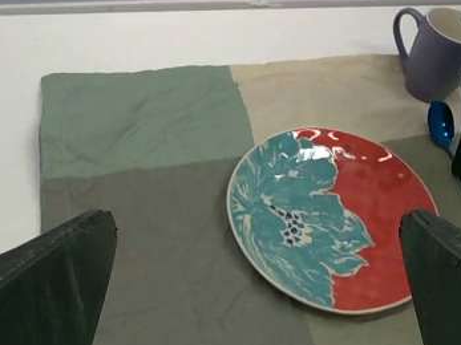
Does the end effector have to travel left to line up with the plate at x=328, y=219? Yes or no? no
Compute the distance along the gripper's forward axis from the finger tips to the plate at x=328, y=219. 19.6 centimetres
